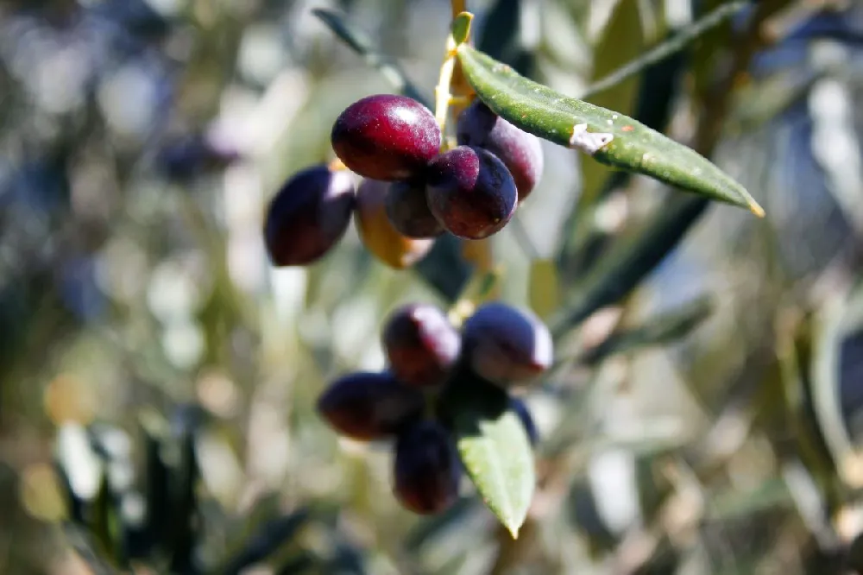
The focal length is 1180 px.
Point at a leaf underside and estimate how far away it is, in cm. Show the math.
Position in the image: (495, 451)
Opposite edges: (471, 386), (516, 536)
Apparent span = sqrt((516 - 471)^2 + (536 - 386)^2) = 157 px
Physical span: about 3.0 cm
Distance from the camera = focal length * physical span / apparent span = 1180 * 3.0 / 157 = 22.5 cm
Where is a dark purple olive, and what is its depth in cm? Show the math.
Position in the image: (386, 137)
Opposite edges: (330, 136), (440, 138)
Apparent span = sqrt((440 - 330)^2 + (138 - 136)^2) = 110 px
Physical span: about 1.9 cm
Distance from the camera = focal length * physical span / apparent span = 1180 * 1.9 / 110 = 20.4 cm
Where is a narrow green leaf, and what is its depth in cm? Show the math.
Position in the image: (595, 132)
Opposite edges: (458, 57), (761, 210)
Apparent span = sqrt((761 - 458)^2 + (210 - 57)^2) = 339 px
Physical span: about 5.5 cm
Distance from the camera = focal length * physical span / apparent span = 1180 * 5.5 / 339 = 19.1 cm
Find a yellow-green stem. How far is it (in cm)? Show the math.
Position in the image: (444, 84)
Opposite edges: (441, 132), (451, 34)
Apparent span = sqrt((451 - 441)^2 + (132 - 34)^2) = 99 px
Physical span: about 1.8 cm
Distance from the camera = focal length * physical span / apparent span = 1180 * 1.8 / 99 = 21.5 cm
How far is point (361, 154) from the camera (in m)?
0.207
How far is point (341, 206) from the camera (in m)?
0.249
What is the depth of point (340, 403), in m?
0.261
